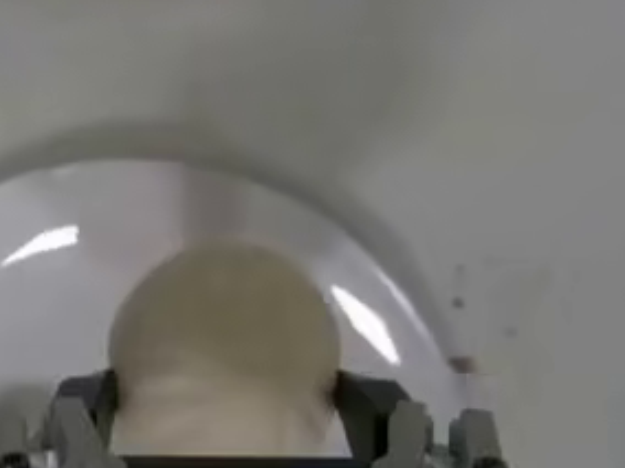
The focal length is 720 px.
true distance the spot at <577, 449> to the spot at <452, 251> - 11.8 cm
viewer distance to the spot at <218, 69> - 34.8 cm
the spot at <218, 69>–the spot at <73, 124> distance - 7.6 cm
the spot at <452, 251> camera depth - 37.8 cm
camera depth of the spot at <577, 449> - 39.0 cm
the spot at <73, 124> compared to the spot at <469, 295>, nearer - the spot at <73, 124>
